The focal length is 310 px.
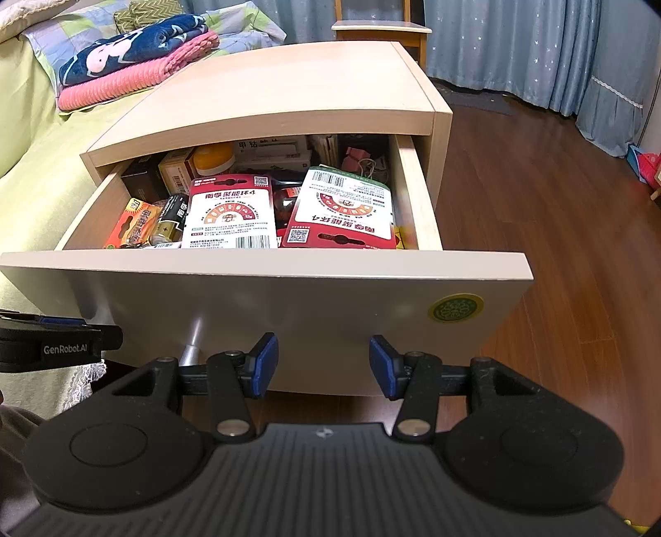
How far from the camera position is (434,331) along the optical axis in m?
0.13

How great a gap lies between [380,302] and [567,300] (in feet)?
2.70

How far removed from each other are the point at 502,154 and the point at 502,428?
1328 mm

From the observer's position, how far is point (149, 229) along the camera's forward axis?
9.65 inches

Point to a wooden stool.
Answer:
(380, 29)

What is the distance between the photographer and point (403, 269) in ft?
0.36

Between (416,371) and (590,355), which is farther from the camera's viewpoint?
(590,355)

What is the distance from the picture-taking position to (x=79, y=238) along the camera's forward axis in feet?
0.63

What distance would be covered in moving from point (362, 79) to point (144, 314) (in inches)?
10.10

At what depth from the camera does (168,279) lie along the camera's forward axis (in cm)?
11.7

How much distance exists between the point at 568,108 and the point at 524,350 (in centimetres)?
171.1

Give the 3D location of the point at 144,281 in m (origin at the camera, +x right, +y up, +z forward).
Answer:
(-0.081, -0.004, 0.119)

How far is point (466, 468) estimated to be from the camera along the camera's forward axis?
43 millimetres

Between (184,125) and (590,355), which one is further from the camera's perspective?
(590,355)

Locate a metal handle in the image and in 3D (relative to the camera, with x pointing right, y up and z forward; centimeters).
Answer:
(189, 356), at (-7.9, -4.7, 15.9)

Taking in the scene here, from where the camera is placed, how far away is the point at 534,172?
1.00 m

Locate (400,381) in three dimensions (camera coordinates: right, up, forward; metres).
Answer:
(0.021, -0.033, 0.088)

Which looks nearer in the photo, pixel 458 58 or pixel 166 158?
pixel 166 158

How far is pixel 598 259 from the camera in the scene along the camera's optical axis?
733 millimetres
